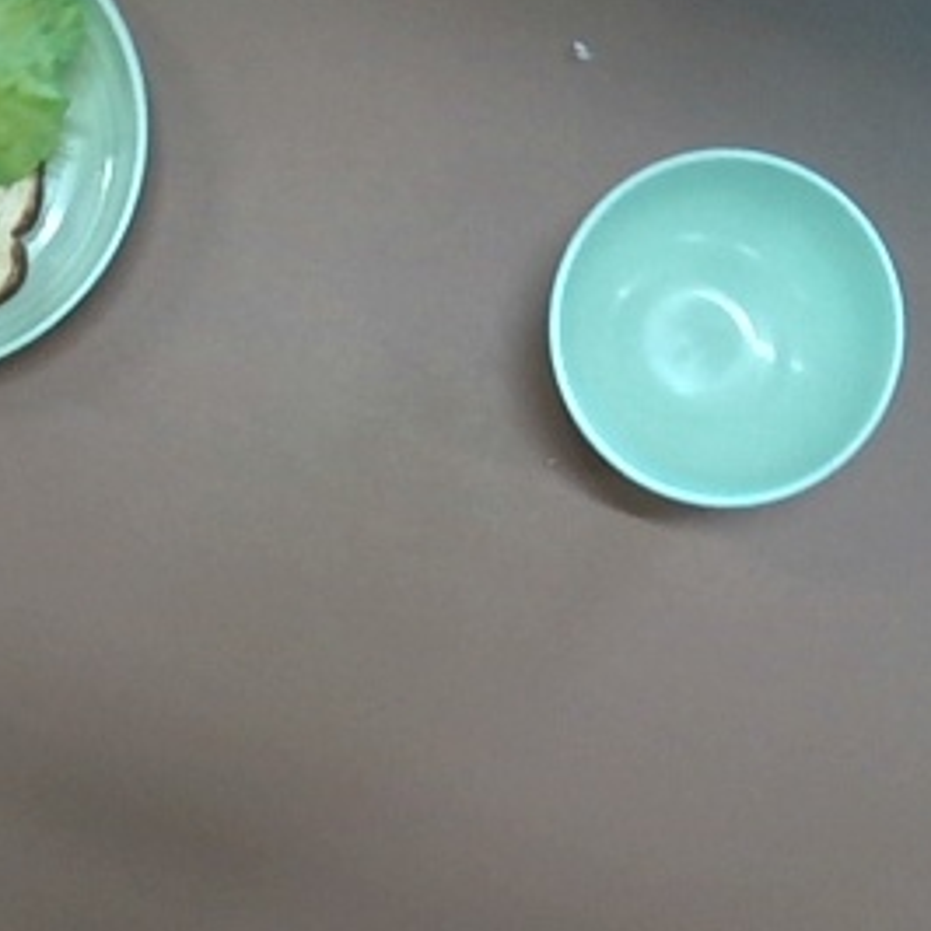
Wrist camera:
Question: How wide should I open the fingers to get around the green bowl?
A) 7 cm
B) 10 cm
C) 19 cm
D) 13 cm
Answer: D)

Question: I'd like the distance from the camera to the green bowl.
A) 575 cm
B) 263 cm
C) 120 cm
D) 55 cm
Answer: D)

